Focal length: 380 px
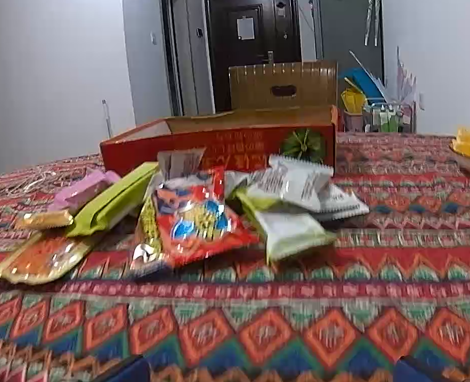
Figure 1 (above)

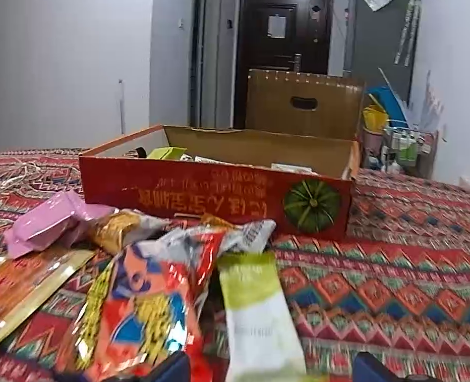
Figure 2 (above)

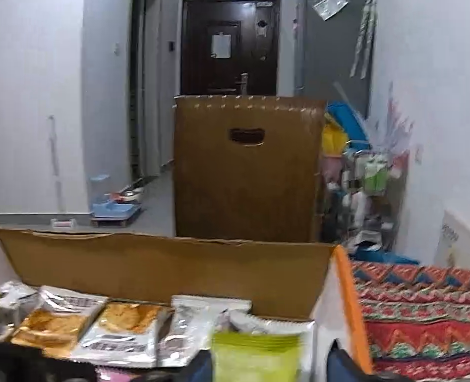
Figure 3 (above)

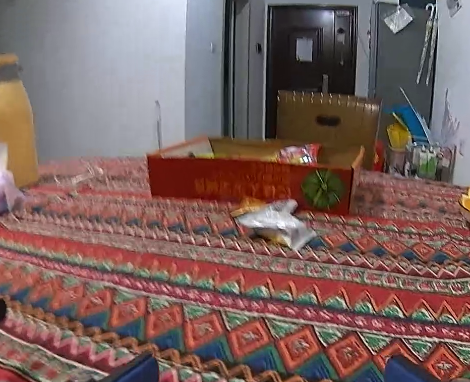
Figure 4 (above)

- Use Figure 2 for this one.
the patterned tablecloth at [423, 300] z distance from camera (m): 0.274
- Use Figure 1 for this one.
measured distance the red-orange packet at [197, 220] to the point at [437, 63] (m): 1.618
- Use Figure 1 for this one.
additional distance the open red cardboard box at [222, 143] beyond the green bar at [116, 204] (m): 0.111
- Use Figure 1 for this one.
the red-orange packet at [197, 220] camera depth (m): 0.305
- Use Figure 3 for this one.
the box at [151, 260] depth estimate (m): 0.288
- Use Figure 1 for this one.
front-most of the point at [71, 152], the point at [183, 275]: point at [183, 275]
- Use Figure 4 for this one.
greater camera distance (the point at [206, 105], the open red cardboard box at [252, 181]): point at [206, 105]
